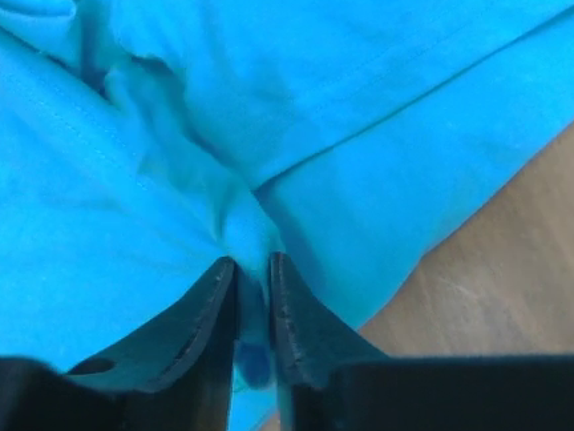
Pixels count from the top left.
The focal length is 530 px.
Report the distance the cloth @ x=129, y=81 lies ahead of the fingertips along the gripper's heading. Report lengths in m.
approx. 0.063m
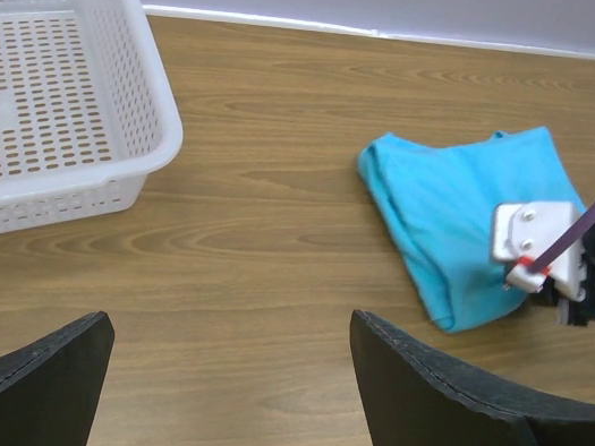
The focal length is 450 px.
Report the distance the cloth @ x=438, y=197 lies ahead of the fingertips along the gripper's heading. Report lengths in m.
approx. 0.251m
